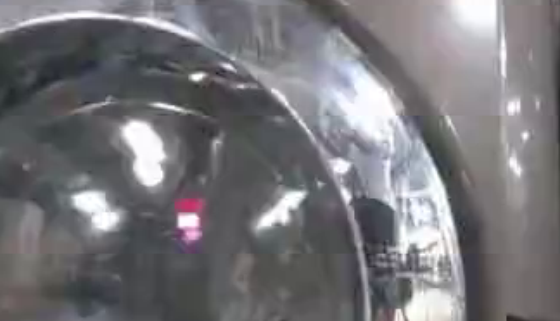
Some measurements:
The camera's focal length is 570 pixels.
**Work out how far point (35, 130) is from the camera's viewpoint.**
50.7 cm.

**Give an estimate of the distance between point (175, 223) and point (277, 151).**
9.7 cm.

**Camera-to-point (277, 151) range?**
44.6 cm.

**What's the depth to point (113, 80)?**
49.7 cm.

**depth from camera for point (265, 171)**
44.9 cm.

**distance camera point (56, 126)**
50.4 cm.

